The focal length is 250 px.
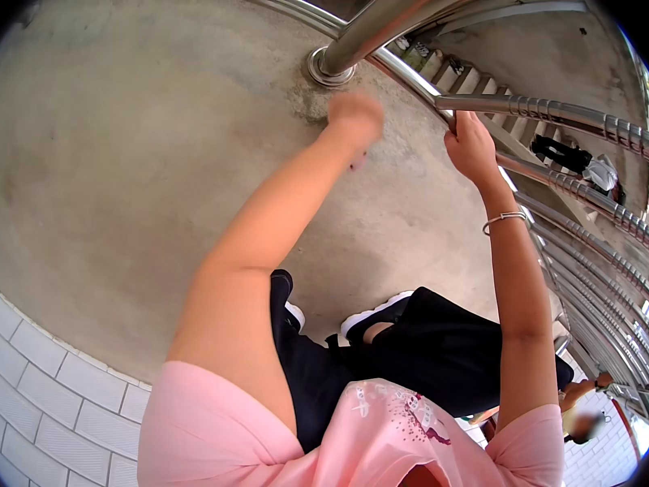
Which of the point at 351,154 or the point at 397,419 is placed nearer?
the point at 397,419

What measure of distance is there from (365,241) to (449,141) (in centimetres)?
29.8

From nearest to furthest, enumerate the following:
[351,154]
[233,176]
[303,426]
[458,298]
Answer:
[303,426] < [351,154] < [233,176] < [458,298]

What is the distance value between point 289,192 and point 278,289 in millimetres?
170

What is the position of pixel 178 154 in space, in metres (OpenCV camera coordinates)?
(-0.262, -0.165, 0.378)

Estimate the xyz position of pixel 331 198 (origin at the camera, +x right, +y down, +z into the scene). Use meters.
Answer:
(0.013, -0.087, 0.480)

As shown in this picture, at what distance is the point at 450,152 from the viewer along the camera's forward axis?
302mm

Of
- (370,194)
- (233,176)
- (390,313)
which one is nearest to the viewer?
(233,176)

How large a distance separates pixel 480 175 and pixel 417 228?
0.307 metres

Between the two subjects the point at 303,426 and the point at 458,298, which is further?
the point at 458,298

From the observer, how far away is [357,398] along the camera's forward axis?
0.658 feet

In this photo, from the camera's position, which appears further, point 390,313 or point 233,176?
point 390,313

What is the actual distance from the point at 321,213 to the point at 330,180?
0.226 metres

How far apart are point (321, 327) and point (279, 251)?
458mm

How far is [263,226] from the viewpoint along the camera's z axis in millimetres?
223

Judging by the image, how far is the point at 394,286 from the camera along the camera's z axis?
2.067ft

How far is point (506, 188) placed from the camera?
253 millimetres

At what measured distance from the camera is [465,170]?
0.288 meters

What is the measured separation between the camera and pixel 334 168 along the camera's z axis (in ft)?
0.885

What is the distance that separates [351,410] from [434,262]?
532mm

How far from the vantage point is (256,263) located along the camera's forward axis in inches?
8.58

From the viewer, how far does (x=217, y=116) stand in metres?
0.370

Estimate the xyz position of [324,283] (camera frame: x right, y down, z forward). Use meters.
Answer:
(0.000, 0.091, 0.570)
